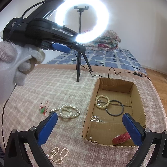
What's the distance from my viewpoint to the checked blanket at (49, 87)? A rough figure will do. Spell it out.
Forty-one centimetres
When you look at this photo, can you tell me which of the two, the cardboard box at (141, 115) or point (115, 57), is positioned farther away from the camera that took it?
Point (115, 57)
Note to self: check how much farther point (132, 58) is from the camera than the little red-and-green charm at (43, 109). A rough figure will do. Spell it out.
Fifty-four centimetres
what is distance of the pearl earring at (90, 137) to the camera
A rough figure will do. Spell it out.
Nineteen centimetres
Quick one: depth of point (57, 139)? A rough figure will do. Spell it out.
Nineteen centimetres
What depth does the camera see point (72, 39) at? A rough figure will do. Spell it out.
Eleven centimetres
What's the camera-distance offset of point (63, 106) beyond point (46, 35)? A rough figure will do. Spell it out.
Nineteen centimetres
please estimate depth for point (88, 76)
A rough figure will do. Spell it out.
Forty-six centimetres
